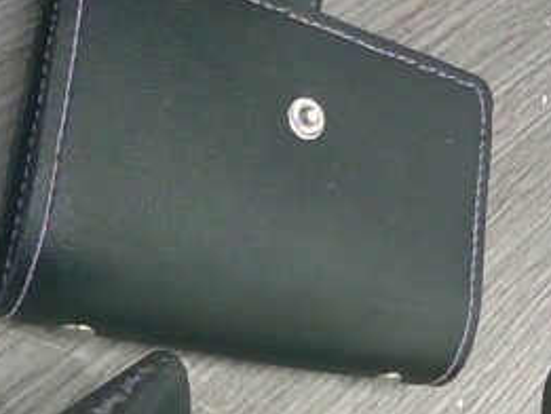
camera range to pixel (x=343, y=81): 19.8 centimeters
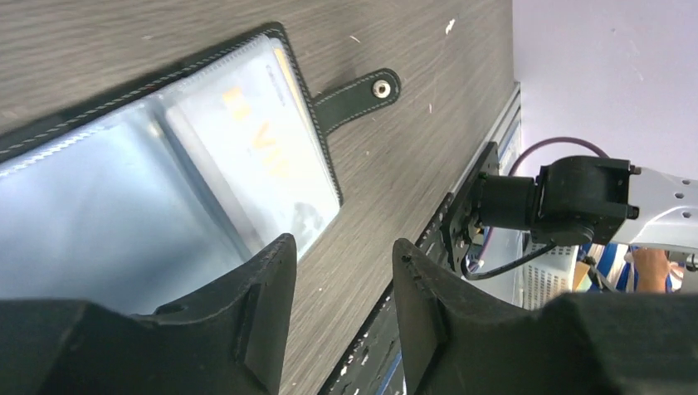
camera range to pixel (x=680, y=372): 3.0 centimeters
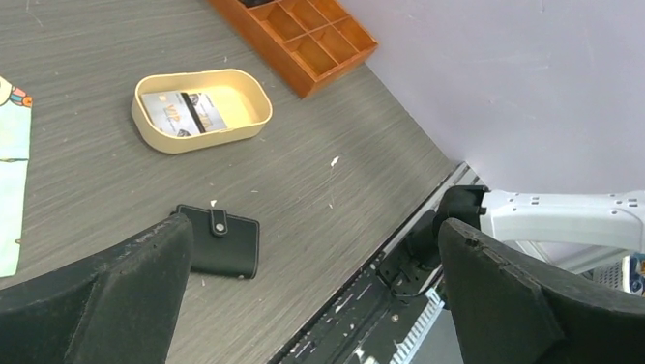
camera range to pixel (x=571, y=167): 79.0 centimeters
